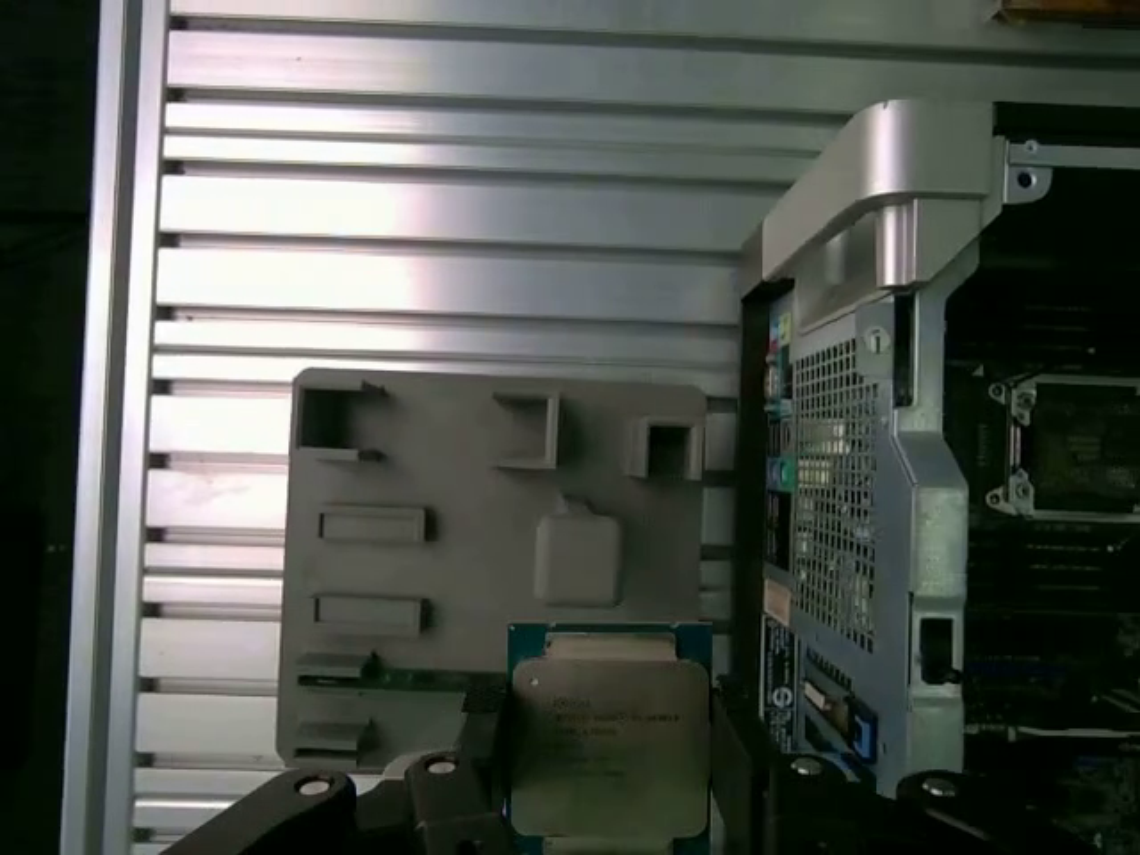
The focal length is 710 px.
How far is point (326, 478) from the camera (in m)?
0.371
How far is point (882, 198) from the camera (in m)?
0.219
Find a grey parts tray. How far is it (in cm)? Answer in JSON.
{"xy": [465, 506], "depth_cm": 37.1}
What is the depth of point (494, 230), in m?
0.382
